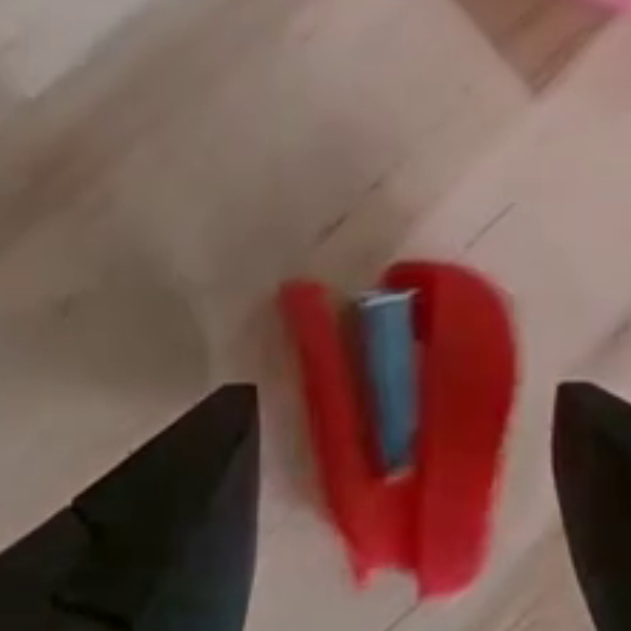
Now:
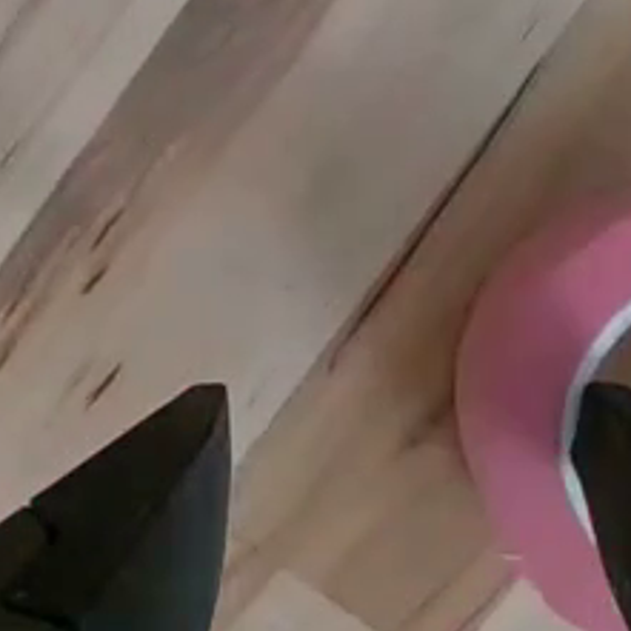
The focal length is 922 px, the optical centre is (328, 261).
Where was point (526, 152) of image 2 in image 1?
out of view
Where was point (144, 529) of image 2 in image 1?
on the gripper
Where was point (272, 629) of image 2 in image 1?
[341, 18]
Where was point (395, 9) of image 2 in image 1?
out of view
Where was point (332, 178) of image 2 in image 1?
out of view
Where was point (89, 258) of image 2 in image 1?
out of view
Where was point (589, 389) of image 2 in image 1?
on the gripper
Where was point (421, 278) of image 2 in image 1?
out of view
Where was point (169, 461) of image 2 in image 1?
on the gripper
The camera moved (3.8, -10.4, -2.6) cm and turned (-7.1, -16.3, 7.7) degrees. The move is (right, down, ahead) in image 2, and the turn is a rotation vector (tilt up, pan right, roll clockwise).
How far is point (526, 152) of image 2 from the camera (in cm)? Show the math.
Match in image 1: out of view, so can't triangulate
Depth ≈ 13.0 cm
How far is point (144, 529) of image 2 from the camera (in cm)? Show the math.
Match in image 1: it moves with the camera, so can't triangulate
Depth ≈ 7.1 cm
